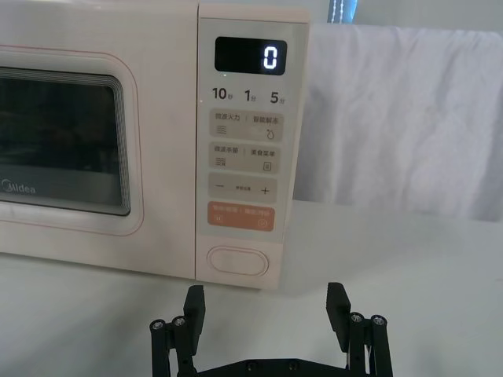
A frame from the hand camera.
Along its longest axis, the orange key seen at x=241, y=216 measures 5.8 centimeters.
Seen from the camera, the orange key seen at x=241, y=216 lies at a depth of 27.0 centimeters.
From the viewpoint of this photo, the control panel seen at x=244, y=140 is 24.7 centimeters away.
